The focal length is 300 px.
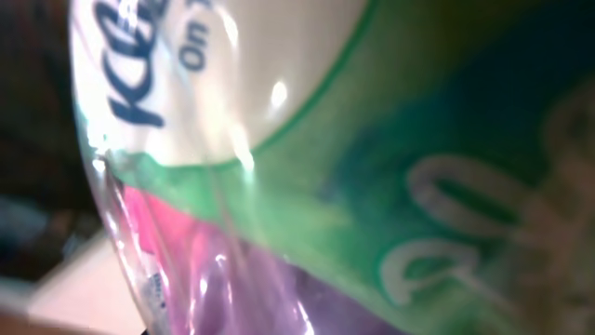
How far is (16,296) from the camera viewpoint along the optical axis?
841mm

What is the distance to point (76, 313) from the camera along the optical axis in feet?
2.89

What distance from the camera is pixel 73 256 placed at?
0.72 metres

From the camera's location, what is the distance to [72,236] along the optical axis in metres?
0.71

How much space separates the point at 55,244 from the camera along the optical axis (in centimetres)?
73.5

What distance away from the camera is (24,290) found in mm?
825

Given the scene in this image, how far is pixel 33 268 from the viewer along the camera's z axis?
0.78 meters

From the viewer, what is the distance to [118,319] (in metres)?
0.91
